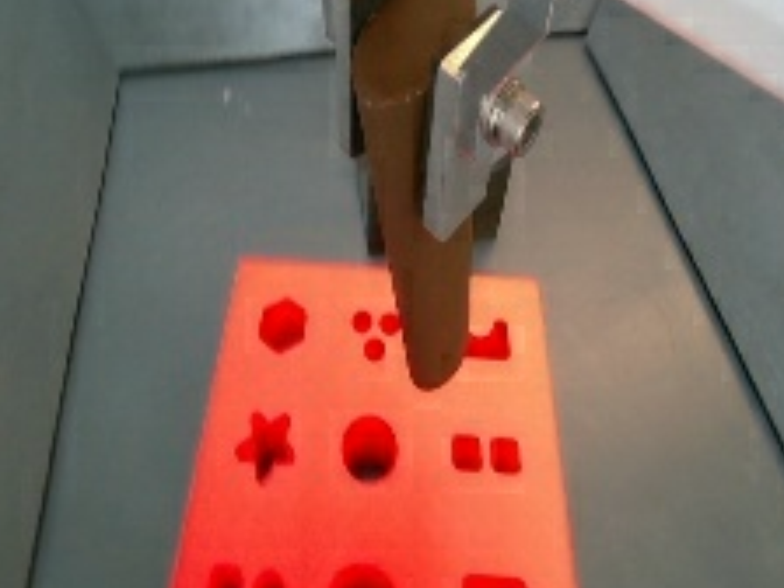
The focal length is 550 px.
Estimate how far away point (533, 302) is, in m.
0.409
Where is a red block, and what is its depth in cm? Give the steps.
Pixel: (358, 540)
Endpoints: (194, 489), (561, 489)
Apparent size = 561 - 194 = 367 px
Real size ≈ 22.7 cm
Distance = focal length · real size / apparent size = 550 · 22.7 / 367 = 34.0 cm
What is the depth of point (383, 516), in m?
0.331
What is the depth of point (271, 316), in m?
0.408
